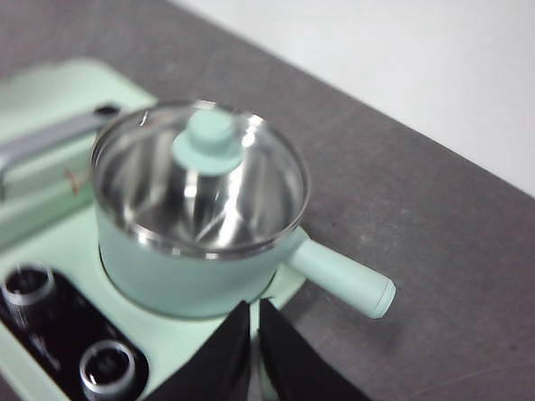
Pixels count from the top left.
Input: Give the straight-line distance between the lid at (176,199) and the tool tip. Answer in mm. Number only.
Output: 236
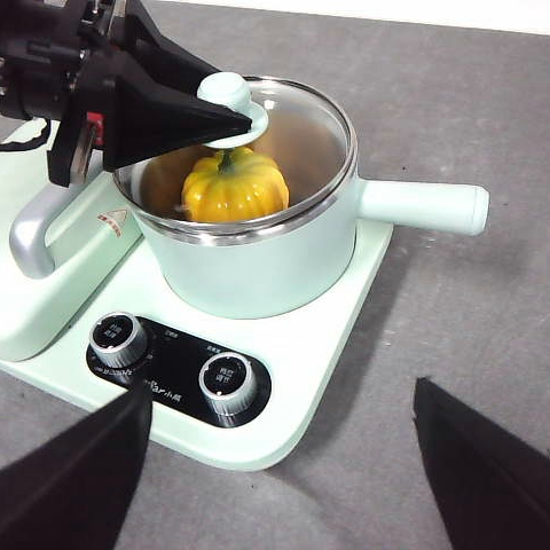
Input: Give the straight-line distance between the glossy yellow pumpkin and the tool tip. Answer in mm. Number only.
Output: 269
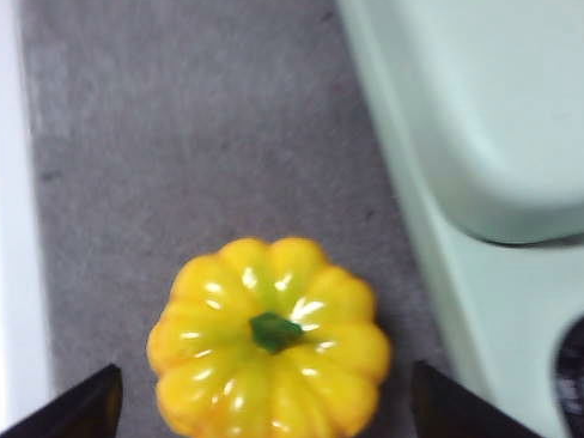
Input: Give the straight-line distance between the green stem and the tool tip. Answer in mm. Number only.
Output: 37
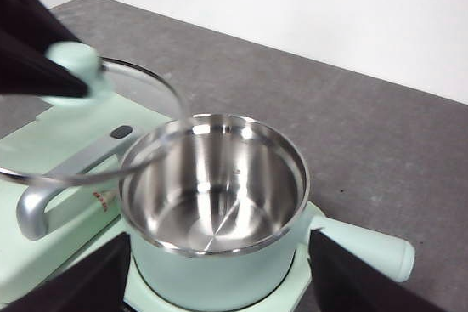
Input: Give the straight-line distance between the lid at (26,139) and the tool tip. Answer in mm. Number only.
Output: 371
